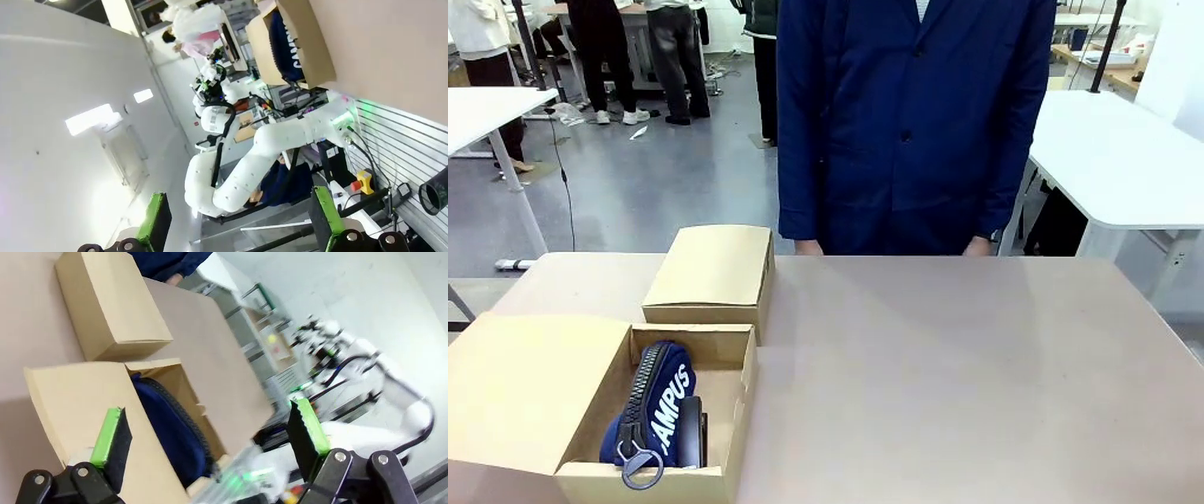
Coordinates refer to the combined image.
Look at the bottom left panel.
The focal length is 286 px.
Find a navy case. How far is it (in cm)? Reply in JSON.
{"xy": [172, 428], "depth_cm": 46.1}
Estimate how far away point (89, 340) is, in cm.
49.5
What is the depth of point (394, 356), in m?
2.788
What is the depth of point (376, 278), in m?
2.961
